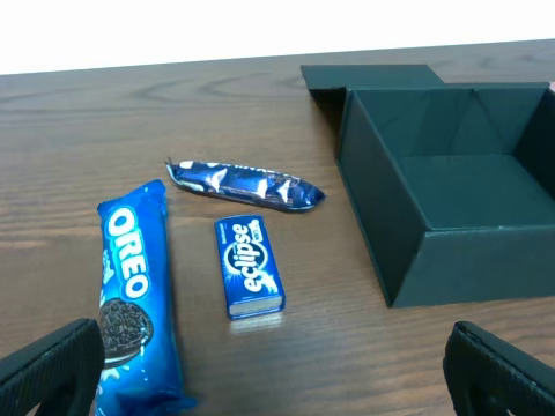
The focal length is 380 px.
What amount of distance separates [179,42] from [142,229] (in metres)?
0.400

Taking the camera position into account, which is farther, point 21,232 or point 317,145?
point 317,145

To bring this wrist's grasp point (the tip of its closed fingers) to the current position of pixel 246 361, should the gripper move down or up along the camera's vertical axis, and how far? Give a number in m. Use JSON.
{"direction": "down", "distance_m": 0.063}

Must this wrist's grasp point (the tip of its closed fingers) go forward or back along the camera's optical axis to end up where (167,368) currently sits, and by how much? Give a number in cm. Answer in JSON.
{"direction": "forward", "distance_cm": 10.1}

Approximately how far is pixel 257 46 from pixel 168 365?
0.522 meters

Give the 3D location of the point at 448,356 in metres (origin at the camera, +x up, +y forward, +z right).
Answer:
(-0.038, 0.096, 0.044)

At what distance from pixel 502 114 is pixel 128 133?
39.3cm

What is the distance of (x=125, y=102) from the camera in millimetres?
473

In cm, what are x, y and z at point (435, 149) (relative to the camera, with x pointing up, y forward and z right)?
(6.0, 38.7, 16.2)

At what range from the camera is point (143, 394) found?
0.182 metres

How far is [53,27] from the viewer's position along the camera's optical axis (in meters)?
0.508

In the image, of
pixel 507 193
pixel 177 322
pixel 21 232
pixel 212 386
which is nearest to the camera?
pixel 212 386

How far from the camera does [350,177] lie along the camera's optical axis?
0.350 meters

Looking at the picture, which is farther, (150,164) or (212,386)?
(150,164)

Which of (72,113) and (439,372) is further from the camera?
(72,113)

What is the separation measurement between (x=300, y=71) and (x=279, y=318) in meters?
0.412

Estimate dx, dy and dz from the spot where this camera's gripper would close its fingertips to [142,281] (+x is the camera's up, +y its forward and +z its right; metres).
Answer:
(-0.012, 0.134, -0.080)

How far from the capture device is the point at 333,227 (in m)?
0.324

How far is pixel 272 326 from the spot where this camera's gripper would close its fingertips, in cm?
16.6

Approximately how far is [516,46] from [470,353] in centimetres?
76.7

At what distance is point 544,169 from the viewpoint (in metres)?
0.370

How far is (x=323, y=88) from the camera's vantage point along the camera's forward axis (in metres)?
0.507

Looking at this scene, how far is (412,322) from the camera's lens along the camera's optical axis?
260 millimetres

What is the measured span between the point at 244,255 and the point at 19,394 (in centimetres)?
20.5

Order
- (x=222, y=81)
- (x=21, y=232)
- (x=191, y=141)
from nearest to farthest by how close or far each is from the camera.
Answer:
(x=21, y=232)
(x=191, y=141)
(x=222, y=81)

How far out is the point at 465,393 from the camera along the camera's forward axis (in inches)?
3.42

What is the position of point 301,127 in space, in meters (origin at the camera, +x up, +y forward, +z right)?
(0.094, 0.443, 0.028)
